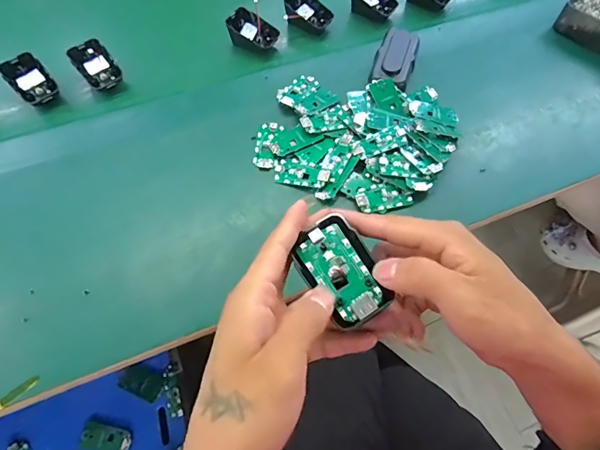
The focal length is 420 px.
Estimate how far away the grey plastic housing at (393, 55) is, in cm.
56.4
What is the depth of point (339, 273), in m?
0.260
